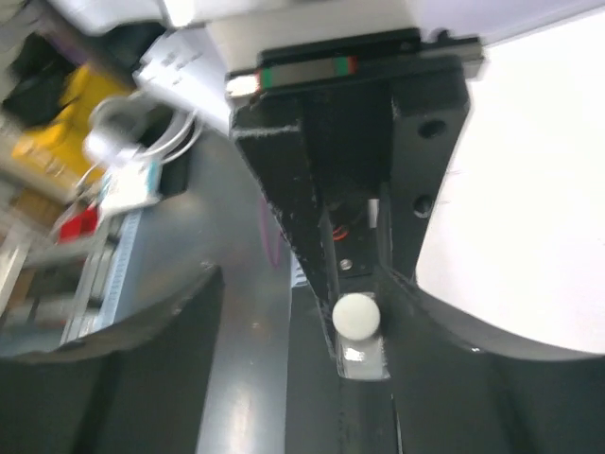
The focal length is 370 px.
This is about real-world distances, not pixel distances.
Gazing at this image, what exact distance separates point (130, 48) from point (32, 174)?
2398mm

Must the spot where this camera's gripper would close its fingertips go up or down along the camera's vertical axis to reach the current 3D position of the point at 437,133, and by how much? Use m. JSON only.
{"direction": "up", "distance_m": 0.047}

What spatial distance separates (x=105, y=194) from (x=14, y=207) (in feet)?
6.407

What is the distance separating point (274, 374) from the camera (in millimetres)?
461

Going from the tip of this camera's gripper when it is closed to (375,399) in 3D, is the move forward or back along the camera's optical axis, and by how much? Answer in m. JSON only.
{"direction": "forward", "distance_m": 0.252}

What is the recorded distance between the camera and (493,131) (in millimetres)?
480

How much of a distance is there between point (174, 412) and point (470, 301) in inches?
15.04

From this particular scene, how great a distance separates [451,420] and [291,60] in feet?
0.336

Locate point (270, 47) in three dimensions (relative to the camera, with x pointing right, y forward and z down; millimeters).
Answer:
(-10, 111, -56)

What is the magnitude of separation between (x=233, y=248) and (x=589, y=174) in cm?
47.0

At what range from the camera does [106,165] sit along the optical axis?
2.295 ft

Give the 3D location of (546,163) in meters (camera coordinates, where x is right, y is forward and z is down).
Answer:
(0.289, 0.434, -0.081)

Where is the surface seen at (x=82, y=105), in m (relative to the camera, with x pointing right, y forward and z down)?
(-1.302, 2.153, -0.744)

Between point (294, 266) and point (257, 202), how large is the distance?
14.0 cm

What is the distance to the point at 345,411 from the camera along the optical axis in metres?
0.407

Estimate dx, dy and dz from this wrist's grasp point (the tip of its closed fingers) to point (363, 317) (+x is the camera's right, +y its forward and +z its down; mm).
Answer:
(21, -30, 10)

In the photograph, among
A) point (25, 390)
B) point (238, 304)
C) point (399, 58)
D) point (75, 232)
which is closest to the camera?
point (25, 390)

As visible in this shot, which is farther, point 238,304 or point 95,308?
point 95,308

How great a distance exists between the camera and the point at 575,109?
0.448m

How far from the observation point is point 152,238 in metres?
0.673

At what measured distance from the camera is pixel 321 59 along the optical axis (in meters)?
0.108

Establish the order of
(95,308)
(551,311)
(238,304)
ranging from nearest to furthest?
(551,311)
(238,304)
(95,308)

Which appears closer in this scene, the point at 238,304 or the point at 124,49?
the point at 124,49

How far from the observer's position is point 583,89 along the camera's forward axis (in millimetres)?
454

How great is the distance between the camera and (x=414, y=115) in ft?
0.344

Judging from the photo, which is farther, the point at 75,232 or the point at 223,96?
the point at 75,232

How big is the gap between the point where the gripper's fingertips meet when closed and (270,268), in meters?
0.388
